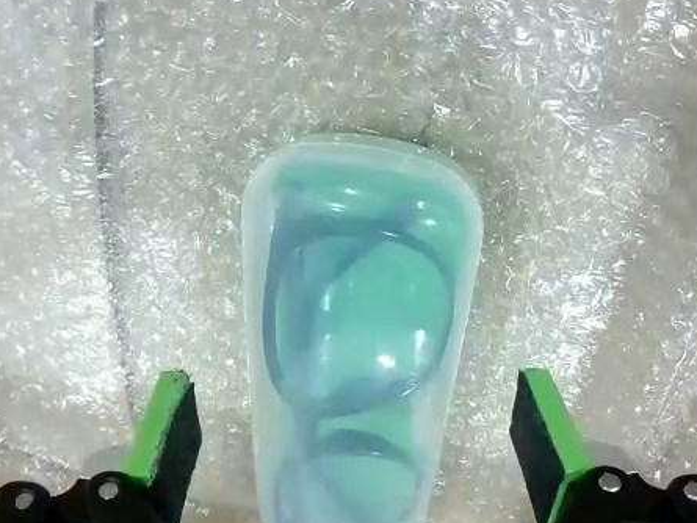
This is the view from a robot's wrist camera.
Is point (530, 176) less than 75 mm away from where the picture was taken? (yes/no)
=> No
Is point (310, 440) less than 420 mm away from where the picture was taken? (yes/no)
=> Yes
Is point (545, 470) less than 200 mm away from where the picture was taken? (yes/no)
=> Yes
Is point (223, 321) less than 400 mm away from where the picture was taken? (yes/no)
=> Yes
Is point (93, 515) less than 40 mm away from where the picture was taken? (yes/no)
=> No
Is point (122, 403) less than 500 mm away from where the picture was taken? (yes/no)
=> Yes
